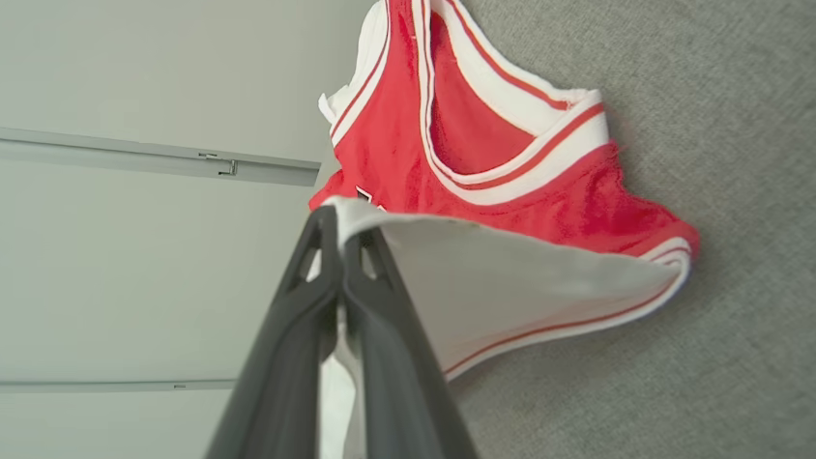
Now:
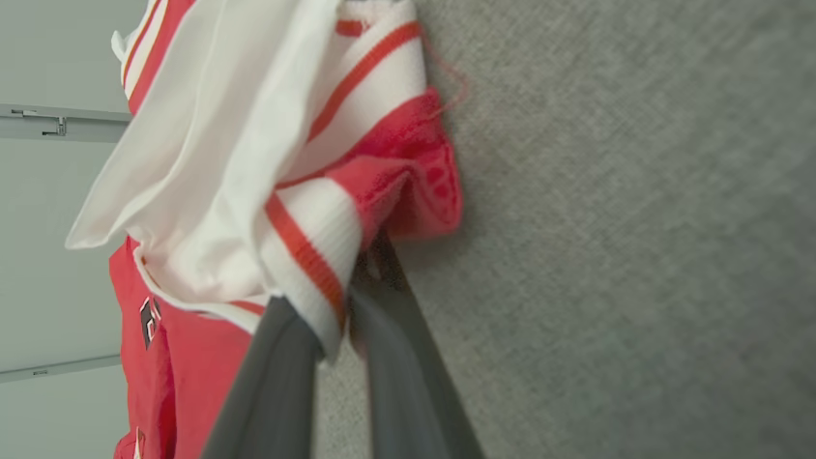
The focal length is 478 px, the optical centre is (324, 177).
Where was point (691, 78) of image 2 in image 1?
[779, 132]
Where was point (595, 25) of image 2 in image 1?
[727, 105]
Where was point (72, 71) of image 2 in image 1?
[248, 123]
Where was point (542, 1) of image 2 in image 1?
[697, 91]
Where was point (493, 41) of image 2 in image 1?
[667, 111]
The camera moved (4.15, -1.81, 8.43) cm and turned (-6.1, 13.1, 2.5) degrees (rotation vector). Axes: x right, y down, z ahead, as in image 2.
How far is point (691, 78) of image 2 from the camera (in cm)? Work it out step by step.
Same point in image 1: (779, 132)
Lens distortion: too large to triangulate
Depth by eye ≈ 6.1 cm
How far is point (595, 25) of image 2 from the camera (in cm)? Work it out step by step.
Same point in image 1: (727, 105)
Lens distortion: too large to triangulate
Depth by eye ≈ 7.0 cm
